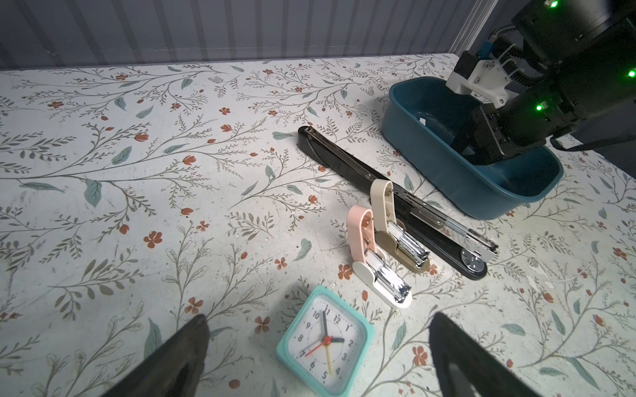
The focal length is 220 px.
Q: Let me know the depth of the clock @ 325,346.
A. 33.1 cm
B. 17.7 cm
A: B. 17.7 cm
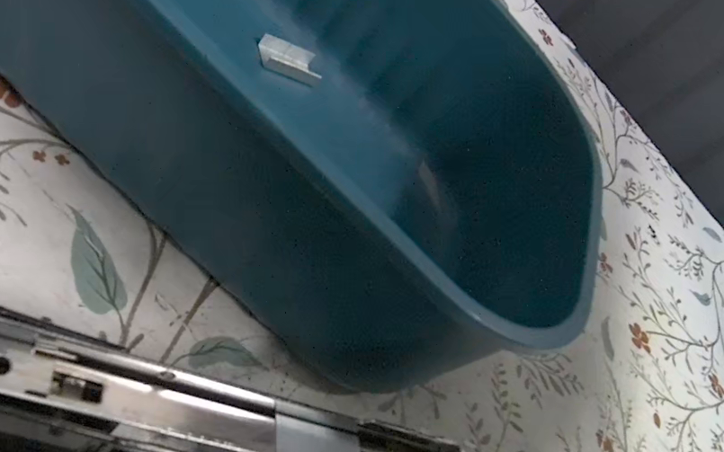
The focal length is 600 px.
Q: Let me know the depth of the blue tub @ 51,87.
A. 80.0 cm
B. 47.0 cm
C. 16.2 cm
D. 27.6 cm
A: C. 16.2 cm
